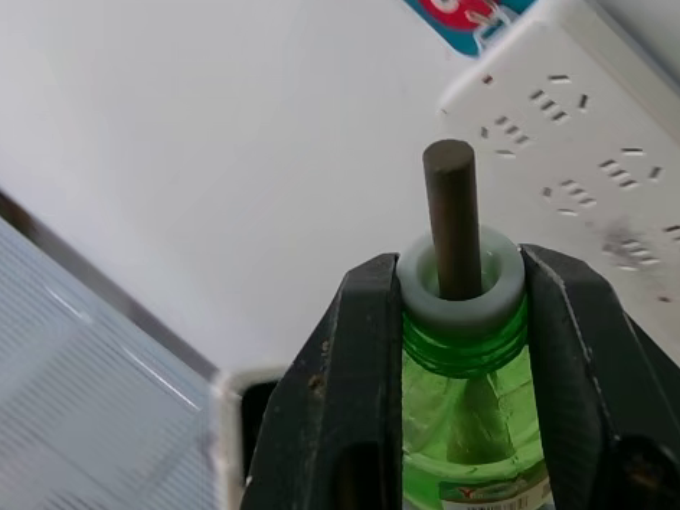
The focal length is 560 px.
### What does the dark wick at (451, 212) measure lengthwise?
[A] 13 mm
[B] 49 mm
[C] 25 mm
C

### how far away is the dark wick at (451, 212) from the camera in this shot
[A] 121 mm
[B] 176 mm
[C] 83 mm
[D] 57 mm
C

